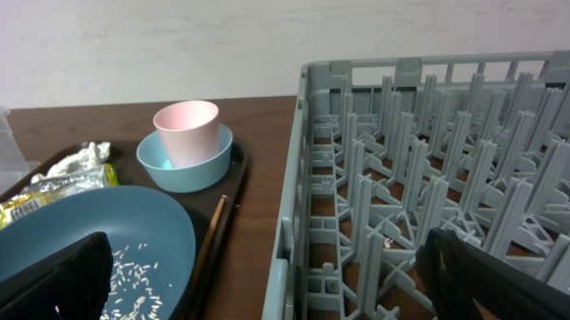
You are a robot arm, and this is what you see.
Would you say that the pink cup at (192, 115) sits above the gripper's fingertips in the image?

Yes.

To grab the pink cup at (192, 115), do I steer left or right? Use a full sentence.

The pink cup at (192, 115) is positioned to the gripper's left.

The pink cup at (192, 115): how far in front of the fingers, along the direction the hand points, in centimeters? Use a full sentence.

In the gripper's forward direction, the gap from the tips to the pink cup at (192, 115) measures 30 cm.

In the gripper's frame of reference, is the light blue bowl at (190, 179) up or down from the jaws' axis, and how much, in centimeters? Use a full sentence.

The up/down move of the end effector in its own frame that lines it up with the light blue bowl at (190, 179) is 12 cm down.

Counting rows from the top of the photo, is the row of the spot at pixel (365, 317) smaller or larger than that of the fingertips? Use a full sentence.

The row number is larger for the spot at pixel (365, 317).

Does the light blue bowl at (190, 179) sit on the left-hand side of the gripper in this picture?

Yes

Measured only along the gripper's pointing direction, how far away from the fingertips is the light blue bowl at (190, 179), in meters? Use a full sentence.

The gripper's remaining advance to be level with the light blue bowl at (190, 179) is 0.24 m.

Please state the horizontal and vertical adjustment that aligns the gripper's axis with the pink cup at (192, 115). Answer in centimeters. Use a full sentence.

In the gripper's own frame, pointing the fingers straight at the pink cup at (192, 115) calls for a shift of 9 cm left and 6 cm down.

